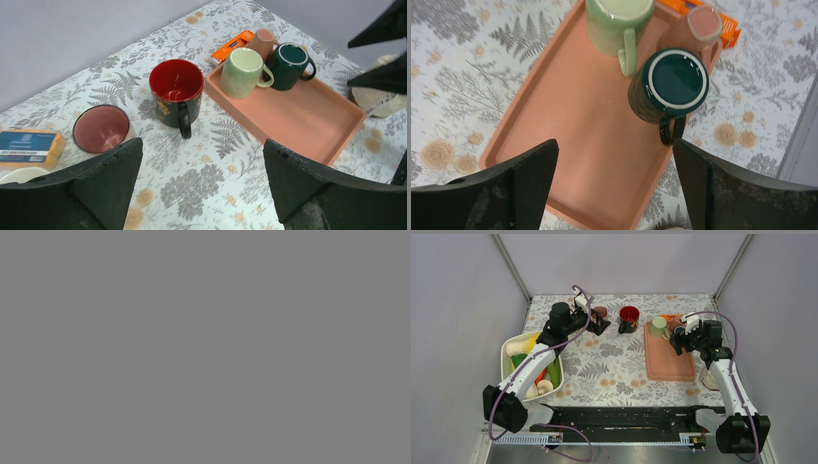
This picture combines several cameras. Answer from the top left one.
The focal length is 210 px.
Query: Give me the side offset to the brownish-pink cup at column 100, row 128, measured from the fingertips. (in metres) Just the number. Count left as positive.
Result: 0.18
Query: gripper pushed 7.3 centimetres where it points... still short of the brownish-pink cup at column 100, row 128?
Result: yep
